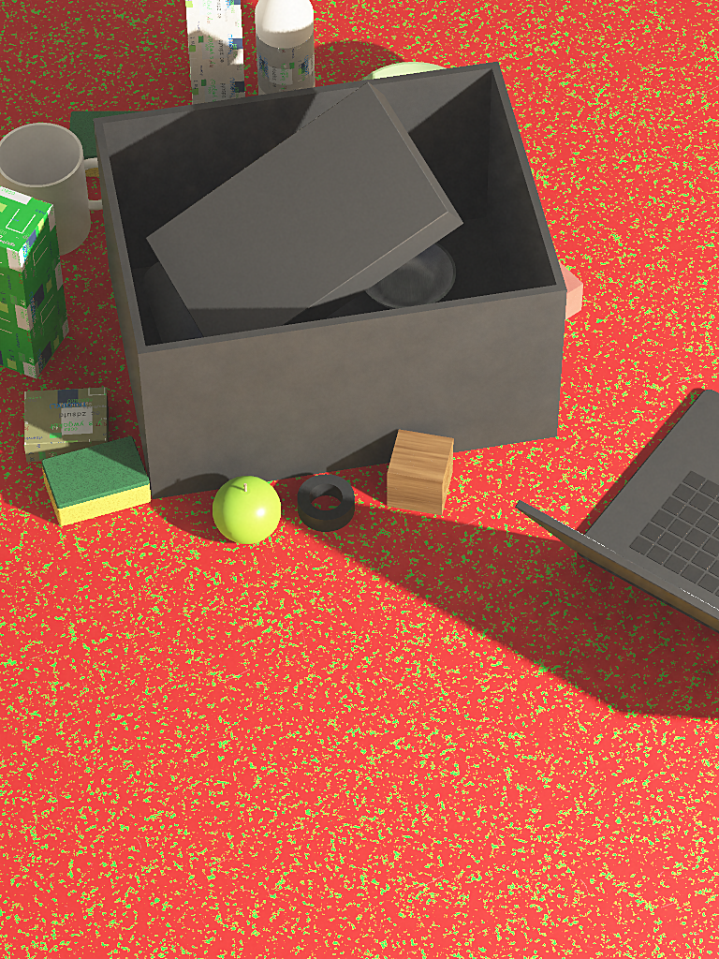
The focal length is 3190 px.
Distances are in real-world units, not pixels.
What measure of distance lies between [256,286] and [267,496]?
199 millimetres

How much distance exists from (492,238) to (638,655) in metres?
0.527

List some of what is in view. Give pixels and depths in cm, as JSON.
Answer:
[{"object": "mug", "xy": [51, 176], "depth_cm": 328.9}, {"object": "box", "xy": [64, 421], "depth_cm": 309.5}]

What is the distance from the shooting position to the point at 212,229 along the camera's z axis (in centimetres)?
300.3

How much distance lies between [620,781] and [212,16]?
2.813 ft

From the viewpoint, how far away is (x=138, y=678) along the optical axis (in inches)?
116.06

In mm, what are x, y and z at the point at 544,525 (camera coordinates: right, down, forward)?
(166, 42, 2858)

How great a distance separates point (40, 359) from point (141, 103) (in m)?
0.376

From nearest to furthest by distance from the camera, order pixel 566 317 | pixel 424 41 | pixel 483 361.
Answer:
pixel 483 361 → pixel 566 317 → pixel 424 41

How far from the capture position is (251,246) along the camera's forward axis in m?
2.989

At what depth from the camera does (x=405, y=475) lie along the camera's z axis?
3021 millimetres

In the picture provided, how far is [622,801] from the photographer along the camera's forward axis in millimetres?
2864

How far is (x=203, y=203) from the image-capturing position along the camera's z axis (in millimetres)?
3010

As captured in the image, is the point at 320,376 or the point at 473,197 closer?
the point at 320,376

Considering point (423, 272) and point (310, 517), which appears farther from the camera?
point (423, 272)

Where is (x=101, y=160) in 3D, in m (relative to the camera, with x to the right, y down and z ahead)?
(-0.246, -0.304, 3.043)

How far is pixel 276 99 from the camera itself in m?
3.092

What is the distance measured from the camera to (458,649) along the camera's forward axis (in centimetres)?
296.5
